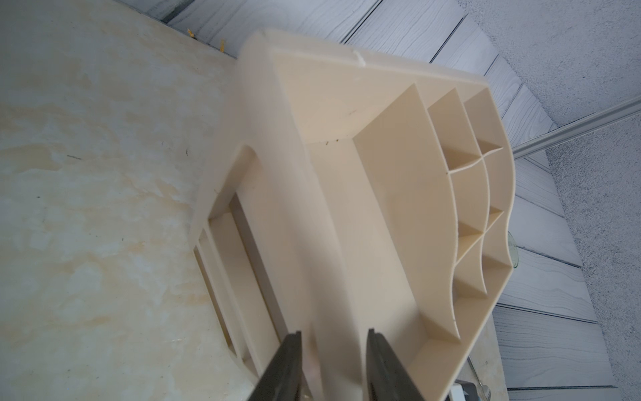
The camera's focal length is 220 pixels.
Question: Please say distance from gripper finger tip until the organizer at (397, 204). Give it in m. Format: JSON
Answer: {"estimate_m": 0.087}

